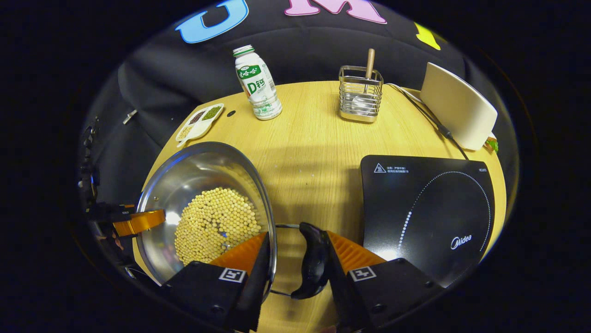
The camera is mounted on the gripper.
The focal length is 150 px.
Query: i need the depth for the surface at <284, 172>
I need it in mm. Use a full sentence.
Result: Looking through the camera, the surface at <284, 172> is about 233 mm away.
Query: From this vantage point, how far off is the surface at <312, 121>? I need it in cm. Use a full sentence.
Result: The surface at <312, 121> appears at a camera distance of 29.2 cm.
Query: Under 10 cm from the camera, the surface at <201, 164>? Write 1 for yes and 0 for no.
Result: 0
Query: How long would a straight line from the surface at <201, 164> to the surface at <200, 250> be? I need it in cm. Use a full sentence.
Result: The straight-line distance between the surface at <201, 164> and the surface at <200, 250> is 14.8 cm.
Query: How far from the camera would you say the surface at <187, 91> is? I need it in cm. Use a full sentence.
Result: The surface at <187, 91> sits 44.1 cm from the camera.
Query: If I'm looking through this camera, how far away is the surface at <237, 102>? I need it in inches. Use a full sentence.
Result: The z-distance from the camera to the surface at <237, 102> is 16.9 in.
